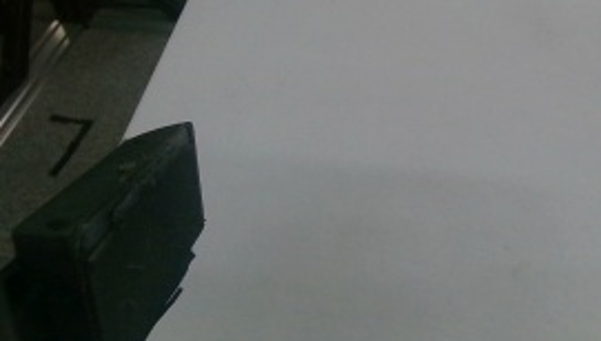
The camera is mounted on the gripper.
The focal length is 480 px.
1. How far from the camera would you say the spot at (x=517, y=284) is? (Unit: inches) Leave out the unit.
6.5
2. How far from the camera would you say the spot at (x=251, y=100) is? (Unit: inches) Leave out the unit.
8.8
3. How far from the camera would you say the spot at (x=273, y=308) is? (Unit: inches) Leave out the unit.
6.4
